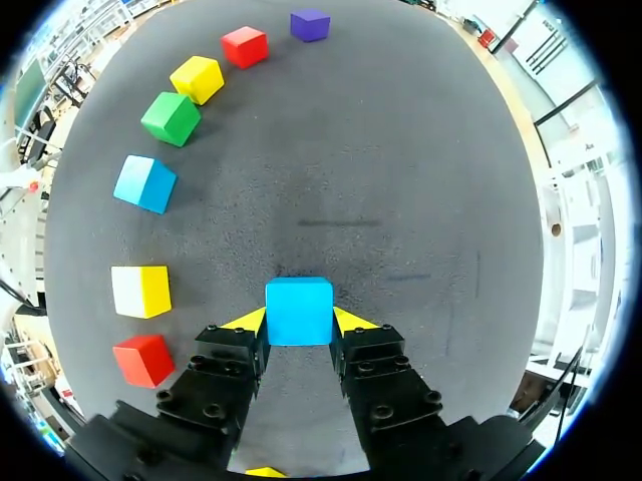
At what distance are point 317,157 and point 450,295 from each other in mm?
138

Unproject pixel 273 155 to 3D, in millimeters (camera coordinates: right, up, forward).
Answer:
(-23, 51, 132)

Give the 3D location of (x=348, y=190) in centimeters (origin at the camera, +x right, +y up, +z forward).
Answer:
(2.6, 2.7, 13.2)

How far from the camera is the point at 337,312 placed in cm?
9.4

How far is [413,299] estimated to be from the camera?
0.125 m

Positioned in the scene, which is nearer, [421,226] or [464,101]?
[421,226]

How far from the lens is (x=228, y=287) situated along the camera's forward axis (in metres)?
0.120

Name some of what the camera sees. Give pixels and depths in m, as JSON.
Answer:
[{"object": "light blue cube", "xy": [299, 311], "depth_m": 0.085}]

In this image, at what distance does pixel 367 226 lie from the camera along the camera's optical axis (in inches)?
5.09

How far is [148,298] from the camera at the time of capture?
0.093 m

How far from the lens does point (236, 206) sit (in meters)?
0.126

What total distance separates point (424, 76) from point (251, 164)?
20.4 cm

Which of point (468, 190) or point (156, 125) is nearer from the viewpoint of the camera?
point (156, 125)

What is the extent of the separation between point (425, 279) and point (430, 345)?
0.053 m

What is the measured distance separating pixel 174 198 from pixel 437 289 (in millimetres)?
196

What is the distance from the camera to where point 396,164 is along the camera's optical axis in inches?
5.35

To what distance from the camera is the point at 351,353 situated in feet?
0.208

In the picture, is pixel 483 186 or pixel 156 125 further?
pixel 483 186
